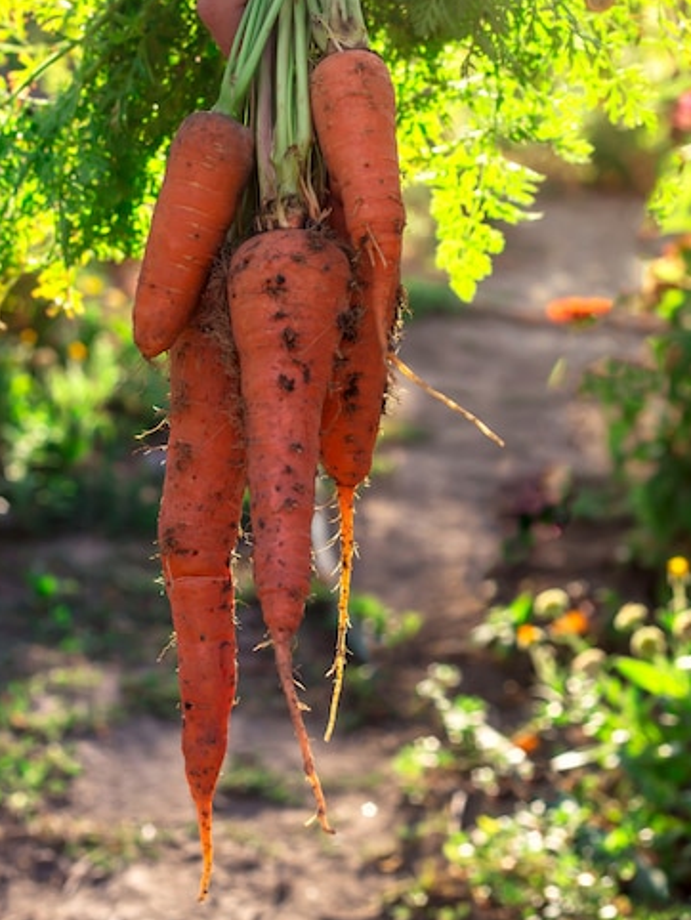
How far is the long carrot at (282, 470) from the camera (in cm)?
92.9
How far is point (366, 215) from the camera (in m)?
0.90
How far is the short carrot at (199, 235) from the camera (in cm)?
92.0
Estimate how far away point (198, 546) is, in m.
0.97
